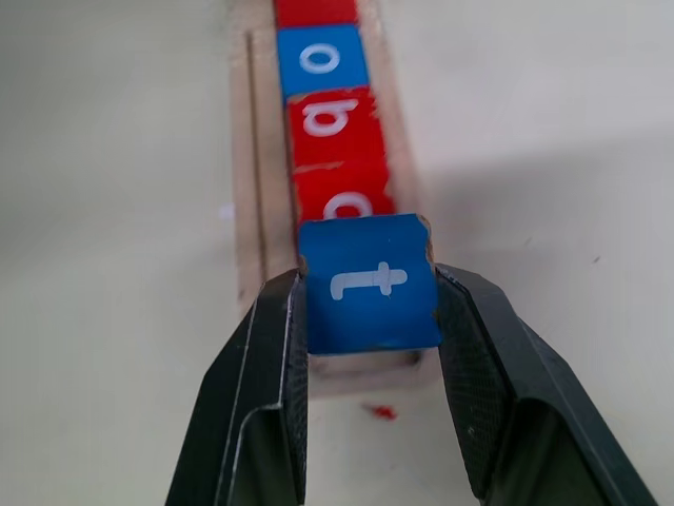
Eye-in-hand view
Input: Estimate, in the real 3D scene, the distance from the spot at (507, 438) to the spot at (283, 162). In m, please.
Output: 0.107m
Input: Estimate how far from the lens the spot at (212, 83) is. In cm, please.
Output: 15.7cm
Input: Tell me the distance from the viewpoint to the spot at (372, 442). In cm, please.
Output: 10.4cm
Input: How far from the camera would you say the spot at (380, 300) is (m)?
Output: 0.093m
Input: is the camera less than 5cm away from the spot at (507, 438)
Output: no
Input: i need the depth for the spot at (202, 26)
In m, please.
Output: 0.166m
